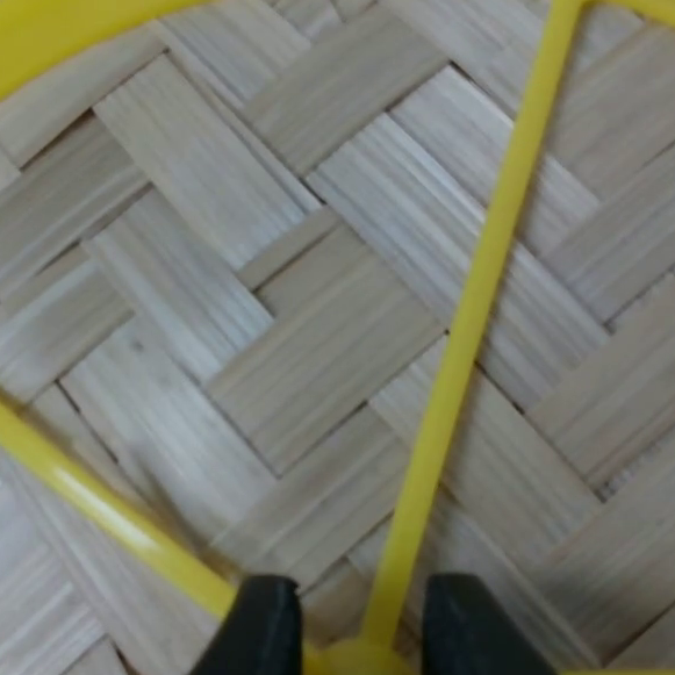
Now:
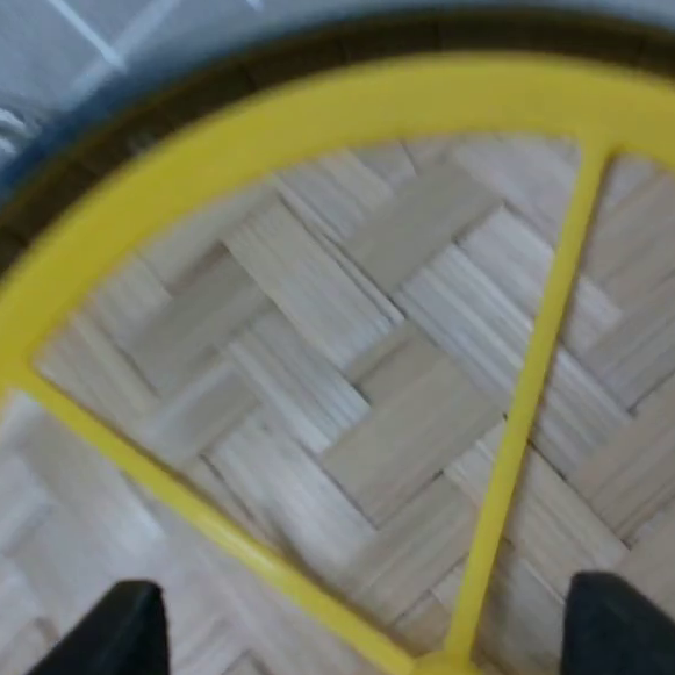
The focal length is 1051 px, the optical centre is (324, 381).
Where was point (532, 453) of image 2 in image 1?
[481, 379]
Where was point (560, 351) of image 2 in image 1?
[519, 249]
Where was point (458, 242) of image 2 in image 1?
[391, 110]
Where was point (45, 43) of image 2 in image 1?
out of view
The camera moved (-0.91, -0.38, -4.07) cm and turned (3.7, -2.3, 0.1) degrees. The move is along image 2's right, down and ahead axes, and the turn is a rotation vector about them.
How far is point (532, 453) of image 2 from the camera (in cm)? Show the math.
Same point in image 1: (481, 379)
Lens distortion: small
Corrected for the turn = (481, 379) rotated by (-3.7, 2.3, -0.1) degrees = (525, 447)
Shift in x = 525 − 532 = -7 px, too small to triangulate
Depth by eye ≈ 18.3 cm
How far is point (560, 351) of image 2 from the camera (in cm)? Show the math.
Same point in image 1: (519, 249)
Lens distortion: small
Corrected for the turn = (519, 249) rotated by (-3.7, 2.3, -0.1) degrees = (562, 316)
Shift in y = 316 − 351 = -35 px
Pixels from centre = 316 − 381 = -65 px
Depth = (focal length × move down − pixels from centre × move ahead) ÷ shift = (1051 × (-0.38) − (-65) × (-4.07)) ÷ (-35) = (-399.38 − 264.55) ÷ (-35) = -663.93 ÷ (-35) = 19.0 cm
